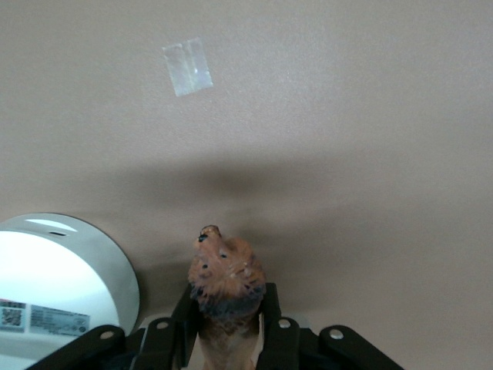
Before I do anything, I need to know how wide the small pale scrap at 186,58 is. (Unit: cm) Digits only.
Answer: 2.3
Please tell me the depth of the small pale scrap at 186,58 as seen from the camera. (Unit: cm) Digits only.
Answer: 18.1
